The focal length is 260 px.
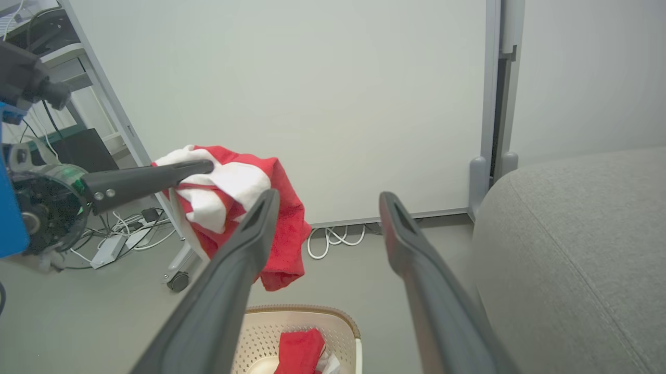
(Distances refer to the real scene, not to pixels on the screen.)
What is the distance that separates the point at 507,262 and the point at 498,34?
0.48m

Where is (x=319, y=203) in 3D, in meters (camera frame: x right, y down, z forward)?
(-0.035, 0.059, 0.796)

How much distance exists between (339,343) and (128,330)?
66.2 centimetres

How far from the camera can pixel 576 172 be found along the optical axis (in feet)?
1.14

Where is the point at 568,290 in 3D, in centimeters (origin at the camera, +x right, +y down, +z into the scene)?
(23.5, 10.6, 24.0)

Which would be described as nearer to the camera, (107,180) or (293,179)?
(107,180)

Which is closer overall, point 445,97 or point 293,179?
point 445,97

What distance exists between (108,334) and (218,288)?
0.98 m

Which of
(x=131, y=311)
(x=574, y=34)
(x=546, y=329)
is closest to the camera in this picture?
(x=546, y=329)

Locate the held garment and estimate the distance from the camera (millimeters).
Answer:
(233,182), 169 millimeters

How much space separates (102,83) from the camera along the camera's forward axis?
0.67 metres

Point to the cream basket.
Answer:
(311, 310)

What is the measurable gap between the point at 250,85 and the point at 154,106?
0.957 feet

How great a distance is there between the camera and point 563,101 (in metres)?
0.58

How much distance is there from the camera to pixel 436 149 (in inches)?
26.42

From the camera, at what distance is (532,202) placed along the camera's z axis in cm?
34.0

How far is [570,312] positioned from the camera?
229 mm

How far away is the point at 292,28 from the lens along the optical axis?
56.5 cm

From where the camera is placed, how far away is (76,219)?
129 millimetres
